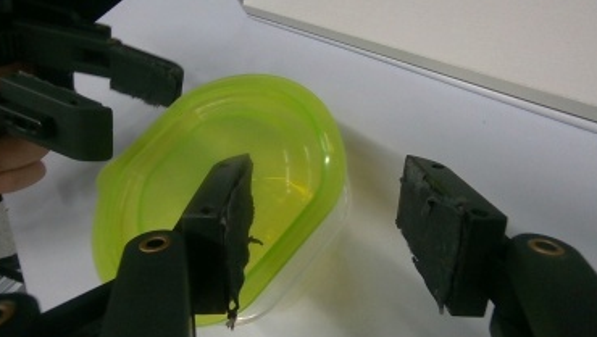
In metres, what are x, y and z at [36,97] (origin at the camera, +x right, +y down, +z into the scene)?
(-0.093, -0.025, 0.122)

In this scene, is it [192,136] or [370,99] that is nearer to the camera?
[192,136]

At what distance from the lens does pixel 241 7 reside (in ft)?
1.05

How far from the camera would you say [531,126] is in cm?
16.4

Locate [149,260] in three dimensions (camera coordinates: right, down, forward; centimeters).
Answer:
(-2.7, 1.7, 6.4)

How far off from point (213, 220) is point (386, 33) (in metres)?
0.18

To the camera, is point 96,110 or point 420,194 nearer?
point 420,194

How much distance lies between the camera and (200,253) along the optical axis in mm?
73

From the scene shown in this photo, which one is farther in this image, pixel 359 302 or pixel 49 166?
pixel 49 166

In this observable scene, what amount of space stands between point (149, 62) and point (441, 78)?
0.15 meters

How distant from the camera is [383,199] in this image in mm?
171

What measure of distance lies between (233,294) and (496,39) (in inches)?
7.11

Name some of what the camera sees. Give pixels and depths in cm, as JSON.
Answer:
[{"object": "lid", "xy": [170, 168], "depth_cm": 15.6}]

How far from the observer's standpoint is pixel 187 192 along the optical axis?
0.15m

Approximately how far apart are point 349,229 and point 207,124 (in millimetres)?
83

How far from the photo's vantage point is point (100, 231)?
131mm

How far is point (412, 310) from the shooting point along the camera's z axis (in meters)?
0.14

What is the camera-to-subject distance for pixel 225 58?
0.29 meters
